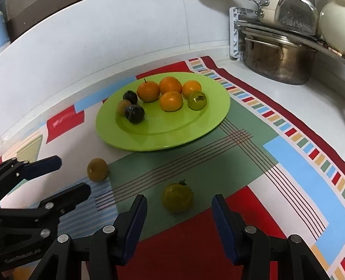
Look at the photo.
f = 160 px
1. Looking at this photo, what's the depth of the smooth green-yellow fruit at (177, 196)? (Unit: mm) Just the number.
134
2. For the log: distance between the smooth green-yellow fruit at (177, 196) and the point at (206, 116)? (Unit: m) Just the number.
0.127
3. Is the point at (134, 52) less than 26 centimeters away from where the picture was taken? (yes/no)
No.
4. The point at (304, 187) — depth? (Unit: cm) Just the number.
13.3
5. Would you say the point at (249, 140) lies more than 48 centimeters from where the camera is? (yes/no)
No.
